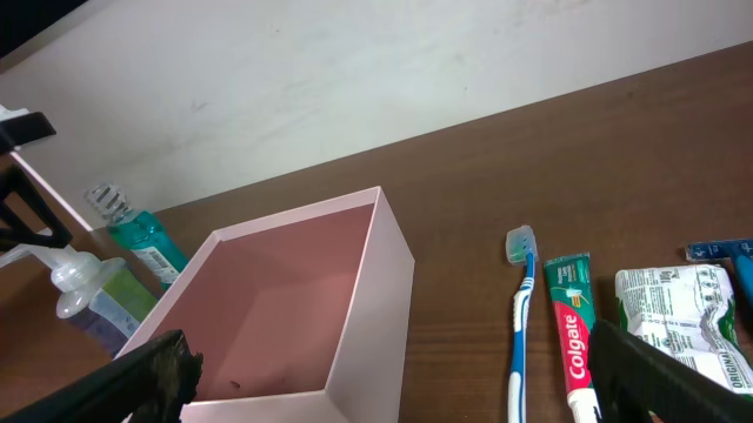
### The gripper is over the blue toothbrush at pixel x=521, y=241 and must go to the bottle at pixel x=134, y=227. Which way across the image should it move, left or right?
Left

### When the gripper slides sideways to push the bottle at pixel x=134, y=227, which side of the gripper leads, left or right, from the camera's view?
Left

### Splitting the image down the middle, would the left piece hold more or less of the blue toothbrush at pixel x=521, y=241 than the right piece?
Less

